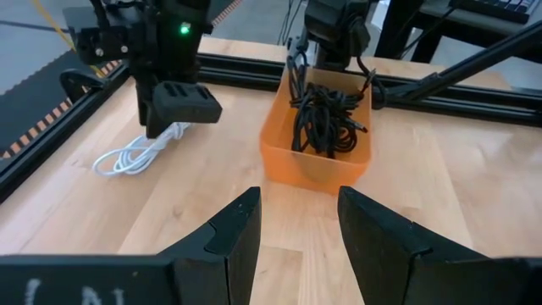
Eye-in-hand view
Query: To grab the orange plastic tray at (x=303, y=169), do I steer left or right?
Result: right
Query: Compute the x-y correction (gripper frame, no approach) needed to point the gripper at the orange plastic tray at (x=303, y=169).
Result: 0.9 inches to the right, 2.6 inches down
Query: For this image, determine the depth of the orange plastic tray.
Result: about 12.3 inches
